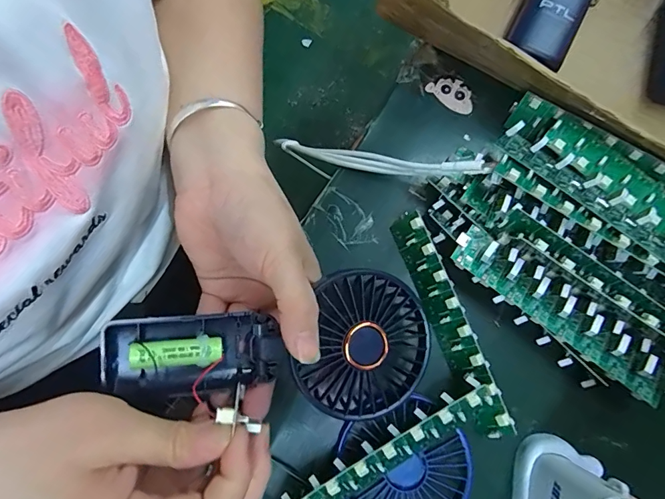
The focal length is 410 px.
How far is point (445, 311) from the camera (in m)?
0.268
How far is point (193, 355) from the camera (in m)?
0.228
